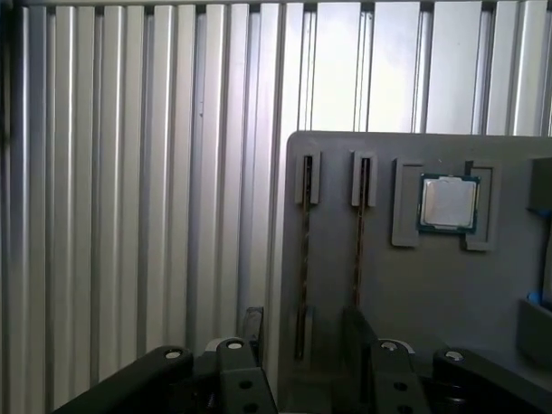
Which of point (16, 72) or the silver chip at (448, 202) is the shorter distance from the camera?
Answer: The silver chip at (448, 202).
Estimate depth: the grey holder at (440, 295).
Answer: 239 mm, roughly.
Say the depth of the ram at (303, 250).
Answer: It's about 248 mm away.
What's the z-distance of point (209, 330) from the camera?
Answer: Roughly 267 mm.
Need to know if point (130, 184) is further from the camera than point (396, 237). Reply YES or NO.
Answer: YES
